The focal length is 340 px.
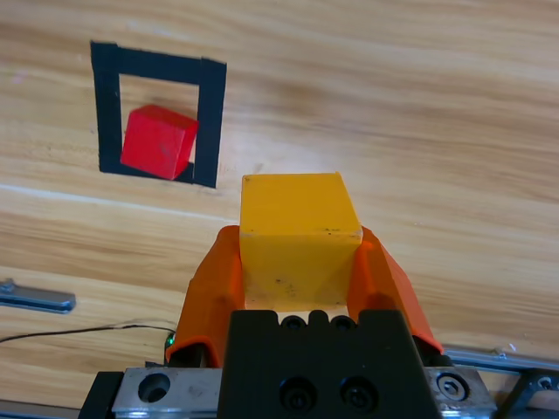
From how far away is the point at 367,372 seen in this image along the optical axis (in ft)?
0.223

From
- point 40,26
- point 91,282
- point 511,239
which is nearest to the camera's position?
point 40,26

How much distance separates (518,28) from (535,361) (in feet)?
1.134

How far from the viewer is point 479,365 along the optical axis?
0.367 meters

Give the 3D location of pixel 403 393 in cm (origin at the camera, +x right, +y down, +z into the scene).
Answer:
(2.4, 3.3, 6.4)

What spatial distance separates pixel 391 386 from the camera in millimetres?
65

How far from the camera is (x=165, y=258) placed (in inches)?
13.14

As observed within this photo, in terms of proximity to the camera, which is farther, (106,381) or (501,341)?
(501,341)

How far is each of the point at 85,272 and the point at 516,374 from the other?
0.483 meters

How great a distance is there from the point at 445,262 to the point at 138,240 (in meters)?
0.296

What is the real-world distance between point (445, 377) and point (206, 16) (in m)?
0.262

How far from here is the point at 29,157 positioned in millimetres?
293

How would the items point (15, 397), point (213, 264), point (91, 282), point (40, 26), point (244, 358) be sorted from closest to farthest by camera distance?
point (244, 358)
point (213, 264)
point (40, 26)
point (91, 282)
point (15, 397)

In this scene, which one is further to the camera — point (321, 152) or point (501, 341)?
point (501, 341)

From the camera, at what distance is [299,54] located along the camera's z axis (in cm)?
25.3

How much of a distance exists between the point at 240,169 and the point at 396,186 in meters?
0.135

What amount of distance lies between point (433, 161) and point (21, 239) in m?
0.388

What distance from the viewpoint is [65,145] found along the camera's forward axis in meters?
0.287

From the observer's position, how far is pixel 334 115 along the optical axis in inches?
10.68

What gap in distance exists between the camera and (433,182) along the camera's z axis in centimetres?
29.3

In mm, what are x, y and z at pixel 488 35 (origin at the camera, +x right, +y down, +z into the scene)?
(151, -131, 244)

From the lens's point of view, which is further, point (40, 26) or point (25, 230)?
point (25, 230)

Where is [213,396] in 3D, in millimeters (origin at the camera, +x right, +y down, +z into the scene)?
(-14, 39, 74)
